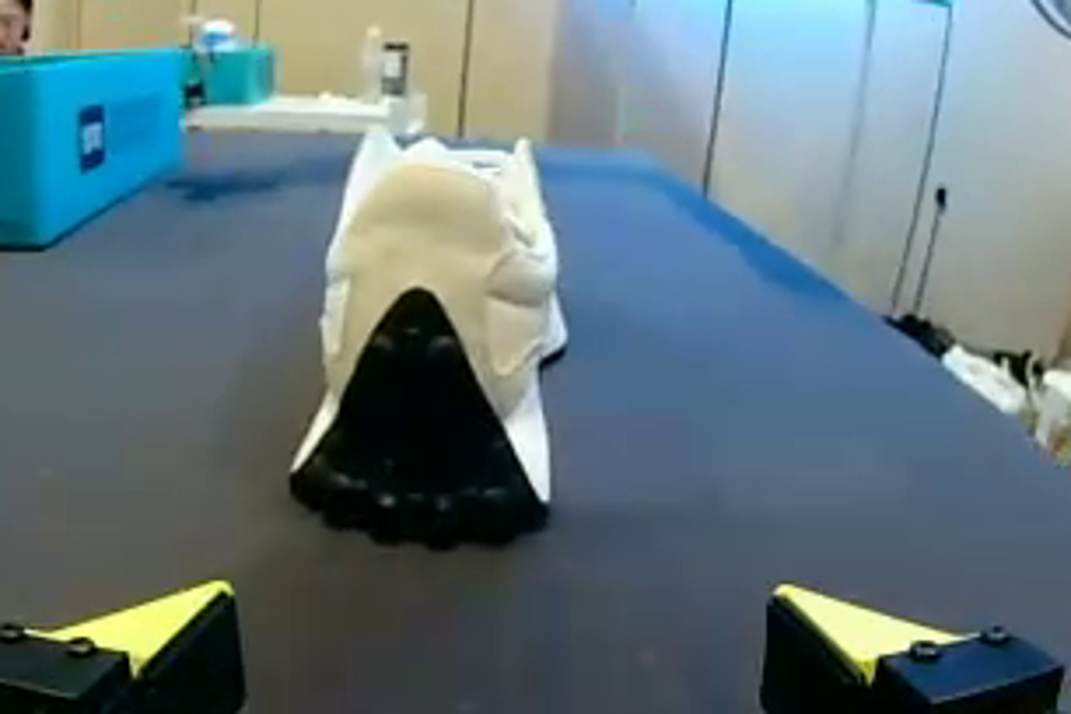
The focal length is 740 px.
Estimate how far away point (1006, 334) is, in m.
2.384
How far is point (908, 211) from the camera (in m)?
2.296
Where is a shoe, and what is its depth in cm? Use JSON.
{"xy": [439, 320], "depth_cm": 21.8}
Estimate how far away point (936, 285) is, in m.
2.362
